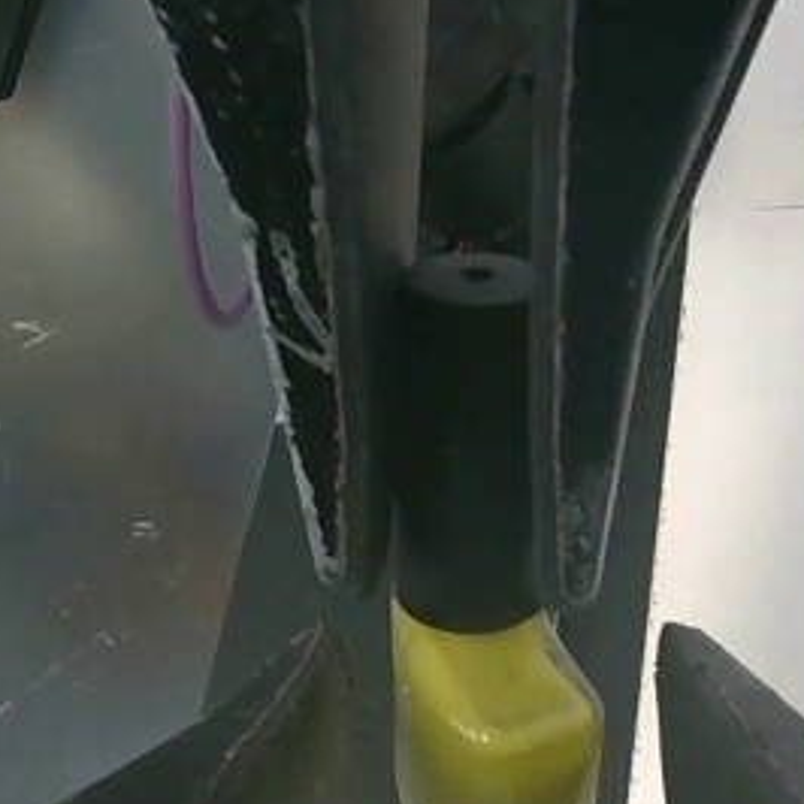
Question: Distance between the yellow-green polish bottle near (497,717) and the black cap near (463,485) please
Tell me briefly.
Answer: Close to 0.023 m.

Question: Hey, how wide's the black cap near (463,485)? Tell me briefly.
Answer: Around 0.012 m, I'd say.

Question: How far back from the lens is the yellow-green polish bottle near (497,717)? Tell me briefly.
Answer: The camera is 0.112 m from the yellow-green polish bottle near (497,717).

